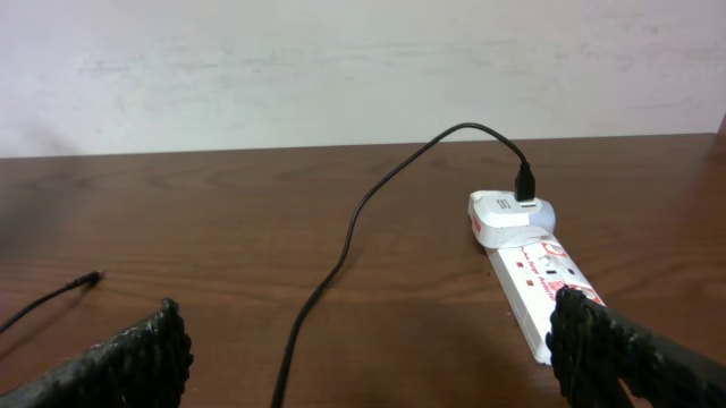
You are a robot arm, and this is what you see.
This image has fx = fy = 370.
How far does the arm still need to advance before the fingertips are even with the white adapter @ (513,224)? 21.2 centimeters.
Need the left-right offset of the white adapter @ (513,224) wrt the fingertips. Right 13.3 centimeters.
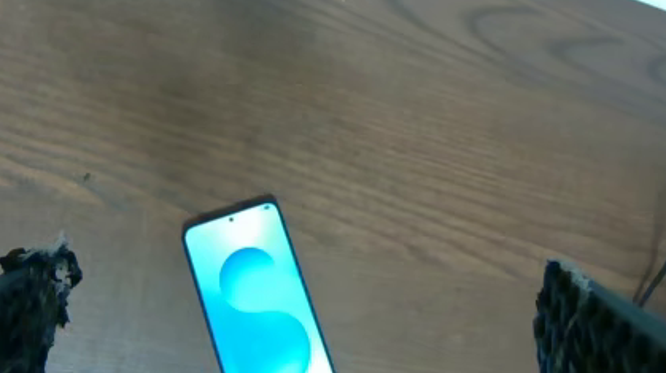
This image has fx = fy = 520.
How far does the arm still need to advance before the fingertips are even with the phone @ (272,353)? 18.1 centimeters.
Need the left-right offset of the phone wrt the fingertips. Left 2.3 centimeters.
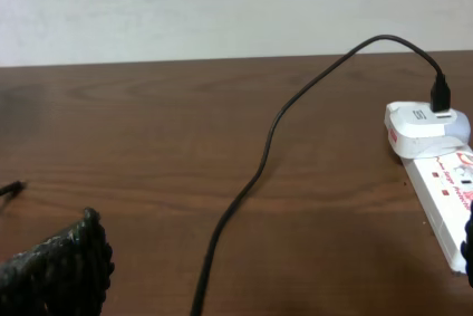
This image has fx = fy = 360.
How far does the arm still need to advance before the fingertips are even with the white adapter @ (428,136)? 21.2 centimeters.
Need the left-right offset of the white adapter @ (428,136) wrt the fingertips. Right 13.3 centimeters.
